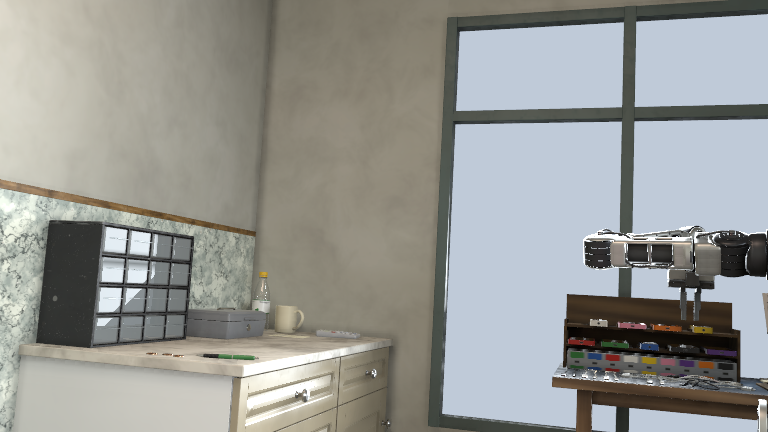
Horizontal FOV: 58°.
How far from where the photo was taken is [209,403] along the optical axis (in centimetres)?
149.0

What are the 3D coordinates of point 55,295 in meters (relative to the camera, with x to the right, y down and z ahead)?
(-0.793, 0.192, 1.687)

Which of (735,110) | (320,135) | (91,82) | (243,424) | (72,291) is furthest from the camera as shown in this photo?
(320,135)

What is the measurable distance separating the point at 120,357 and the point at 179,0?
1217 millimetres

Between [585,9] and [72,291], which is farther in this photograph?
[585,9]

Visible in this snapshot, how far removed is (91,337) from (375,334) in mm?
1147

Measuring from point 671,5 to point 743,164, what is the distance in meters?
0.594

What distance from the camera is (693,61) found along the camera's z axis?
2397 millimetres

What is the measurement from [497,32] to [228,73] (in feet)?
3.302

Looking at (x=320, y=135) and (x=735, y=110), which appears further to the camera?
(x=320, y=135)

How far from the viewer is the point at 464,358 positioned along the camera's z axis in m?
2.506

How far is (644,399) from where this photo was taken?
1.876 metres

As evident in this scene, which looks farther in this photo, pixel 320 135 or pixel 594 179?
pixel 320 135

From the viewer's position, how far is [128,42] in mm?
2003

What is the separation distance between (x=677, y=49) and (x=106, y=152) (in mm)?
1890

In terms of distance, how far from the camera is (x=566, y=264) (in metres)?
2.441

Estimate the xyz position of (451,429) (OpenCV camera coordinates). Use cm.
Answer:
(23.7, 74.9, 245.0)

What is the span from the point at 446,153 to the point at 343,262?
0.562 metres

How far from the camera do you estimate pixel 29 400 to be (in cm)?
162.5

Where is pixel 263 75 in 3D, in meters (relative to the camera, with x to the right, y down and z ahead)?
(-0.483, -0.564, 2.802)

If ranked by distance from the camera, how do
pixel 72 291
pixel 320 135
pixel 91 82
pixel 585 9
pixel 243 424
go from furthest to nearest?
pixel 320 135 > pixel 585 9 > pixel 91 82 > pixel 72 291 > pixel 243 424

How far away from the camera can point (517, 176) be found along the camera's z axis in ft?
8.290

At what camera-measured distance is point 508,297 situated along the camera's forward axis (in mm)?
2486
